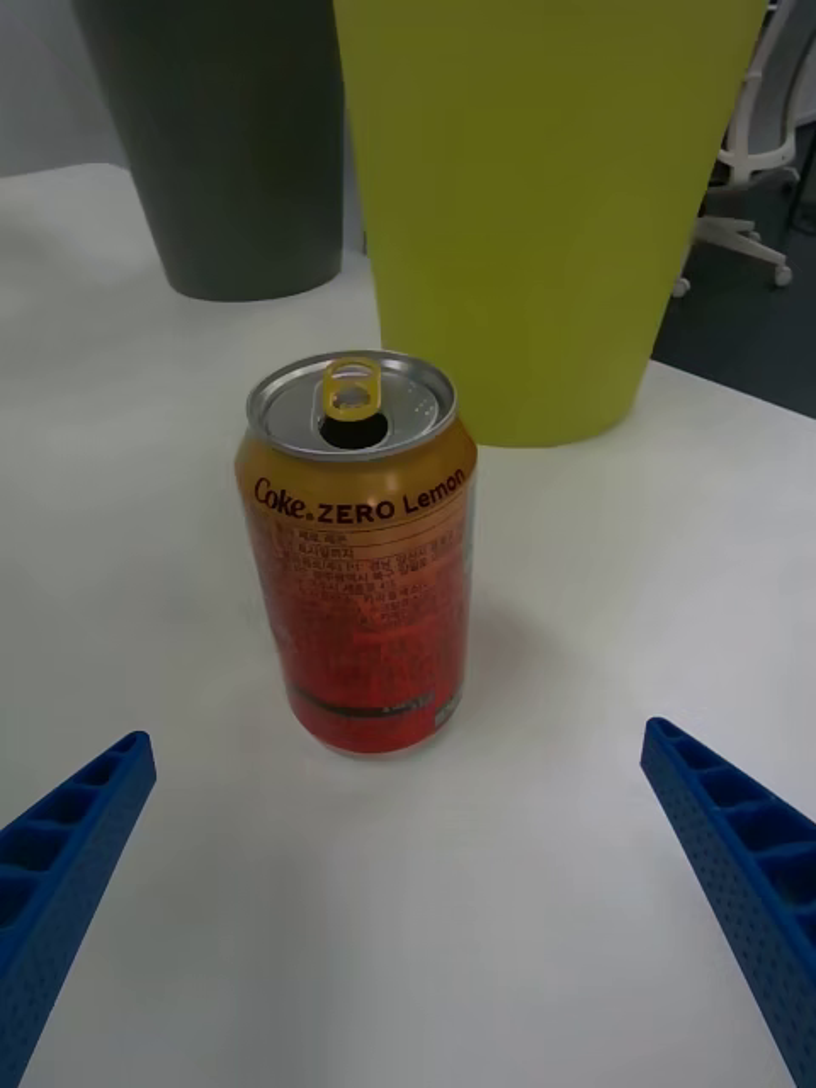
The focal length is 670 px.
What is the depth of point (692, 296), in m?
2.038
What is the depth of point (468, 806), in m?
0.227
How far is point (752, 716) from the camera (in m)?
0.250
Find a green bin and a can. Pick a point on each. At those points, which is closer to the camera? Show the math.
Green bin: pixel (538, 206), depth ≈ 29.3 cm
Can: pixel (359, 555), depth ≈ 16.9 cm
Comparison: 16.9 < 29.3
Answer: can
